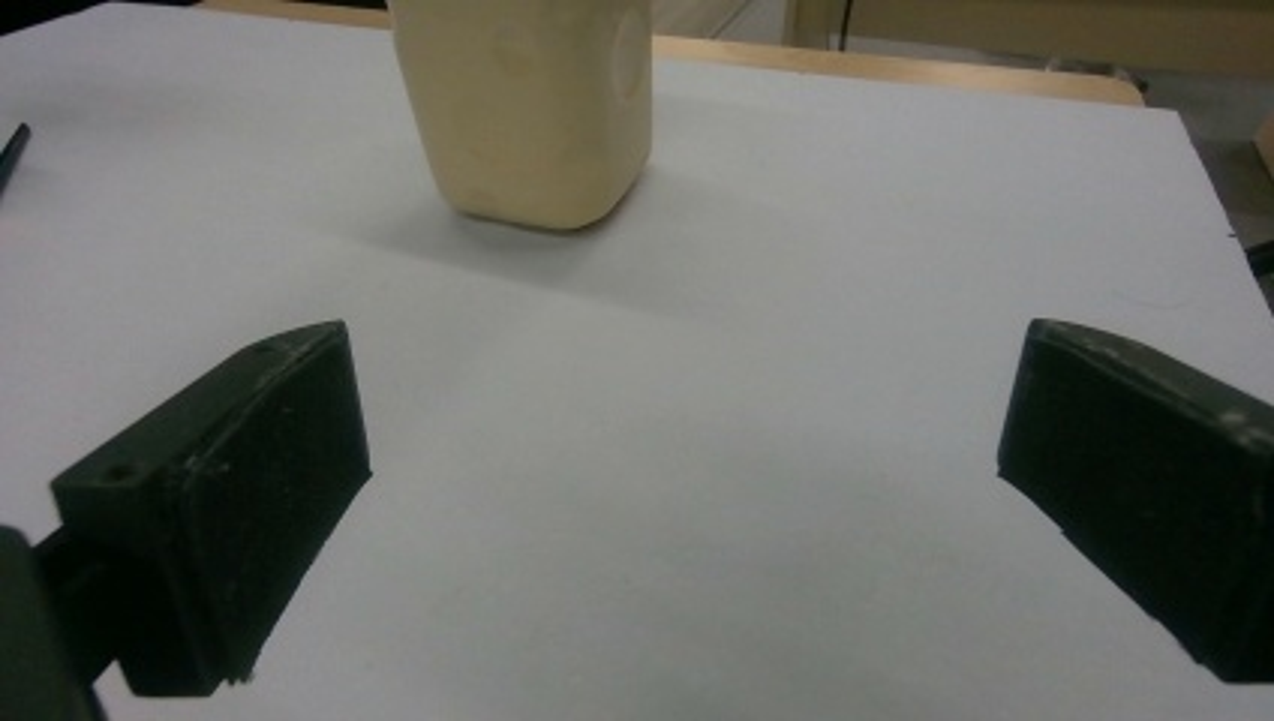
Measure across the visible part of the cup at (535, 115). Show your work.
Actual size ≈ 9.6 cm
Edges: (416, 115), (650, 115)
Size in pixels = 650 - 416 = 234 px
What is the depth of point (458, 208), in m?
0.29
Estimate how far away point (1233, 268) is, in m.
0.24
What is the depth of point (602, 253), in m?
0.27
